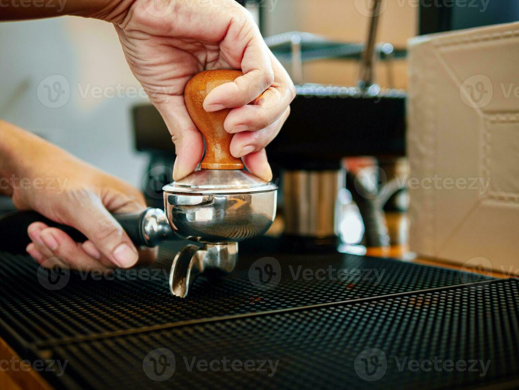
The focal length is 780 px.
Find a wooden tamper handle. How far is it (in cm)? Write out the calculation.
Location: (212, 119)
Edge pixels: (204, 71), (220, 168)
Span in the image = √((220 − 204)² + (168 − 71)²) = 98 px
Physical span ≈ 5.9 cm
Depth = focal length × physical span ÷ span in the image = 780 × 5.9 ÷ 98 = 47.0 cm
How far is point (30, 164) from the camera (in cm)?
57.8
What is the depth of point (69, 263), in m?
0.542
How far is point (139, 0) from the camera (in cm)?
46.9
